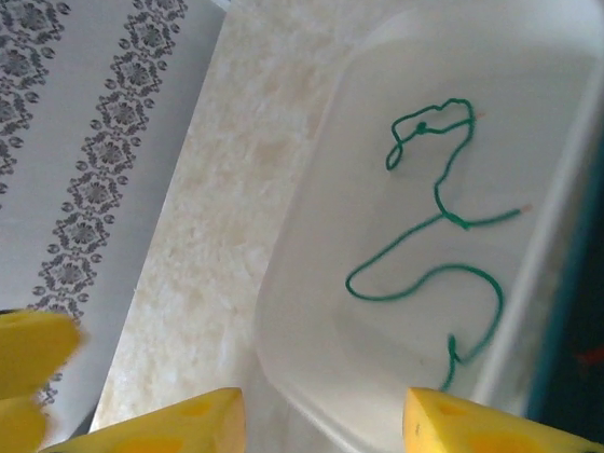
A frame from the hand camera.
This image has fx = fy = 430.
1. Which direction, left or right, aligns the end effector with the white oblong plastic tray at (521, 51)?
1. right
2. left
1
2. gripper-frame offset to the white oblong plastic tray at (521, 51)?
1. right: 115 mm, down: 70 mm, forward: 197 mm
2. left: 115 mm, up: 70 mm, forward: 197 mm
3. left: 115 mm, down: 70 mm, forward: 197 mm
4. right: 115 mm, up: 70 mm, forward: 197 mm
4
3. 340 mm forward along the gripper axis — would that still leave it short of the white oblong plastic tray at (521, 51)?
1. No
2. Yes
1
